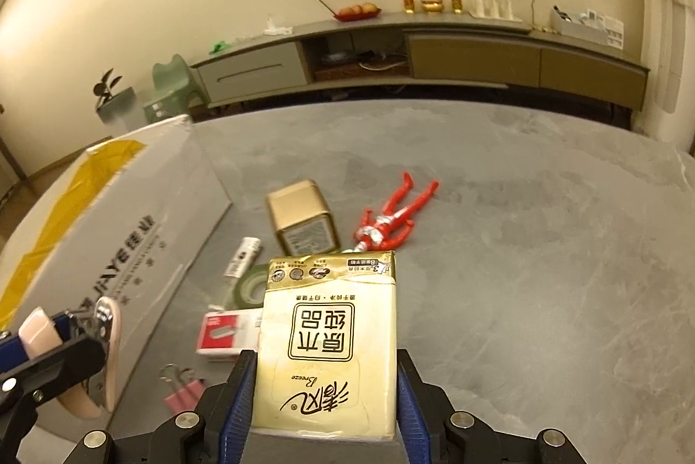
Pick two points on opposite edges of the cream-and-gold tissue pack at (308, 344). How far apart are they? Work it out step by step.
True span: about 4.9 cm
Edges: (259, 343), (394, 346)
Span in the image = sqrt((394 - 259)^2 + (346 - 343)^2) = 135 px
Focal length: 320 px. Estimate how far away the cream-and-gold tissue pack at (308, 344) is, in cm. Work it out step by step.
Distance from the camera = focal length * true span / span in the image = 320 * 4.9 / 135 = 11.6 cm
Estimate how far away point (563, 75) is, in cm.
86.7
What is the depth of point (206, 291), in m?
0.286
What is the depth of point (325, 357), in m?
0.108
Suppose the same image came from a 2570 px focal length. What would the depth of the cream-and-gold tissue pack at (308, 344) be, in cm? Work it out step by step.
Distance from the camera = focal length * true span / span in the image = 2570 * 4.9 / 135 = 93.3 cm
